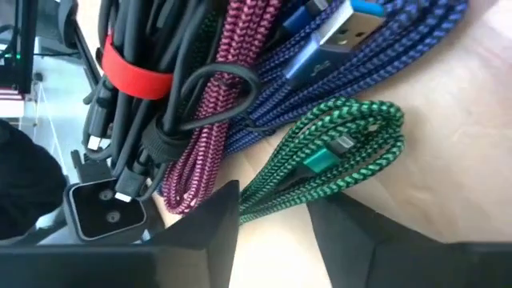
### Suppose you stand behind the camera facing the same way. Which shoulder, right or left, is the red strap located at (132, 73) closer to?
left

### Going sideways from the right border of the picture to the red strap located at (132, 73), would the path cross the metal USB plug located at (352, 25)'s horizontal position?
yes

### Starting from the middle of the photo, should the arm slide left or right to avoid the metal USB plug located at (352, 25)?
left

